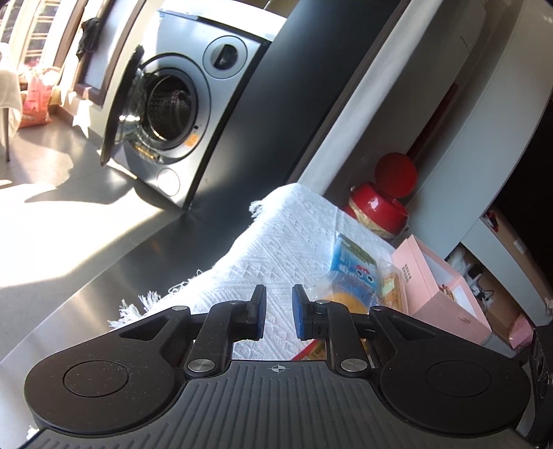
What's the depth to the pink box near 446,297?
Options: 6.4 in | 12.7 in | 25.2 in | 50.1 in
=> 12.7 in
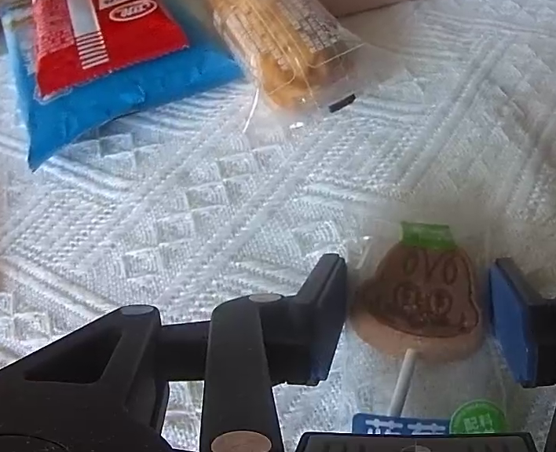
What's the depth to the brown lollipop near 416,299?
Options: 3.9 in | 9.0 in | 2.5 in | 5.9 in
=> 5.9 in
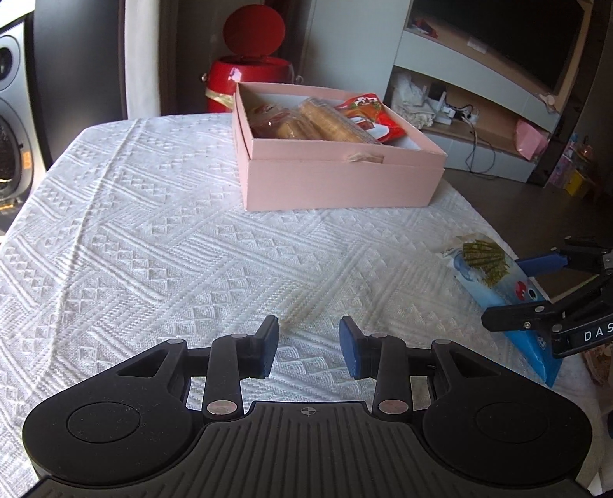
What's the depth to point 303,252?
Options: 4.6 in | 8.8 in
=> 8.8 in
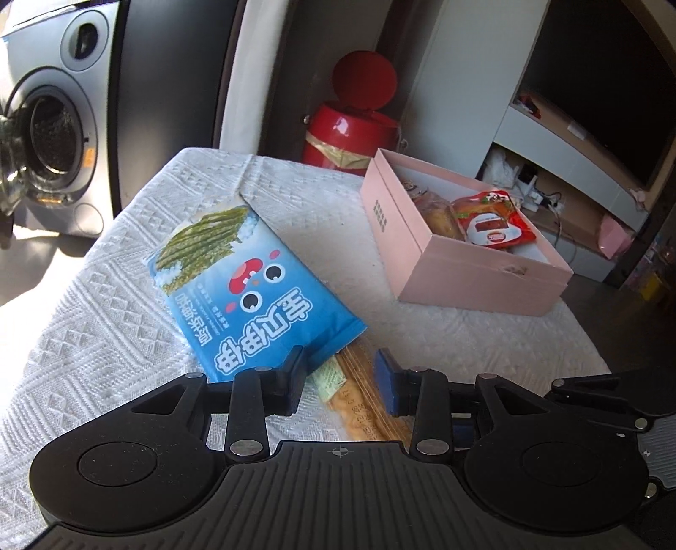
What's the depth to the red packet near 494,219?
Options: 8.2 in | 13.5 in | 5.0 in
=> 13.5 in
